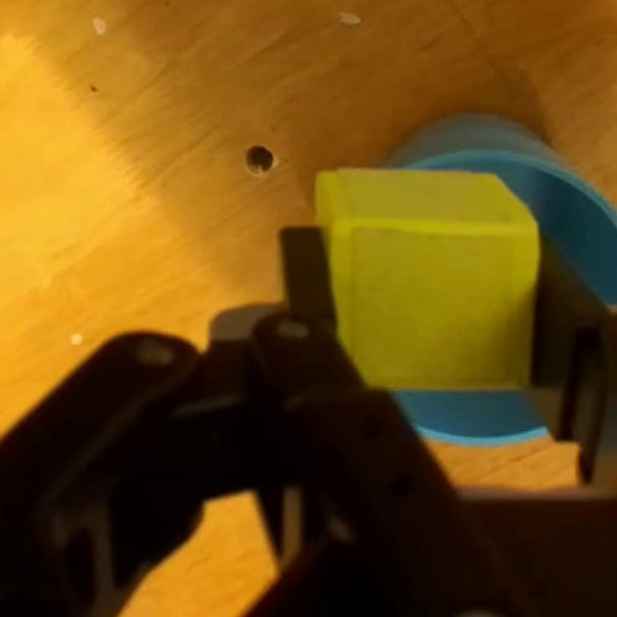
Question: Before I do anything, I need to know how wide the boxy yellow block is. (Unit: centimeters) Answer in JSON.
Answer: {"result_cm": 3.4}

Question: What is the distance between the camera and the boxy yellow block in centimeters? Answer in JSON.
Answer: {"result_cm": 14.9}

